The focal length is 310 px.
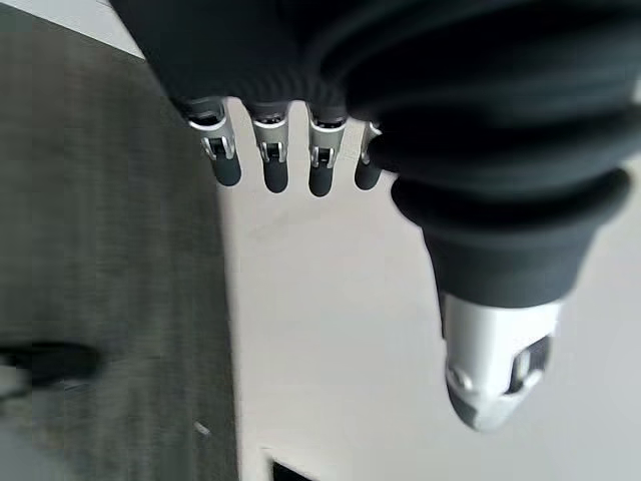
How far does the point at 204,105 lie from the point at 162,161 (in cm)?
64.9

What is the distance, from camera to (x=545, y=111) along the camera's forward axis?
42 millimetres

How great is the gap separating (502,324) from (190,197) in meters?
0.73

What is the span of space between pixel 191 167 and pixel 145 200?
0.14 m

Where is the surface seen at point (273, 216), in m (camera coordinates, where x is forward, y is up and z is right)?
(0.547, 0.071, -0.094)

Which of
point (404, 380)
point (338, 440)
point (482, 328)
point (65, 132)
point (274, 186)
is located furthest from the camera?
point (65, 132)

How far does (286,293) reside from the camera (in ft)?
1.71

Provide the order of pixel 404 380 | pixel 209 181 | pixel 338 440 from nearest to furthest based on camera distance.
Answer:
pixel 404 380
pixel 338 440
pixel 209 181

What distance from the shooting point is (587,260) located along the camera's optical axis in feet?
0.80

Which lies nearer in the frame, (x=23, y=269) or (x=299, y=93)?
(x=299, y=93)

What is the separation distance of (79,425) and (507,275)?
0.66 m

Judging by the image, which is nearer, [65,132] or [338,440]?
[338,440]

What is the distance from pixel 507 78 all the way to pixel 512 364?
5.5cm

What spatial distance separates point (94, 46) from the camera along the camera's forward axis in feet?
2.02

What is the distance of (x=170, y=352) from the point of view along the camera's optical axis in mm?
599

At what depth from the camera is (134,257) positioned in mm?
592

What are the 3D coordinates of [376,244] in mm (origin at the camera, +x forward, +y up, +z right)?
(393, 17, 62)

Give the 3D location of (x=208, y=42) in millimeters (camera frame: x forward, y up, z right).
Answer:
(63, 43, -24)

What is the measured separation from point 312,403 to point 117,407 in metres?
0.34

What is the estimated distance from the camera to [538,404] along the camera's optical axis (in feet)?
0.88

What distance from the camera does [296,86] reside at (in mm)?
71

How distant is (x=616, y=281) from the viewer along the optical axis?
233 millimetres
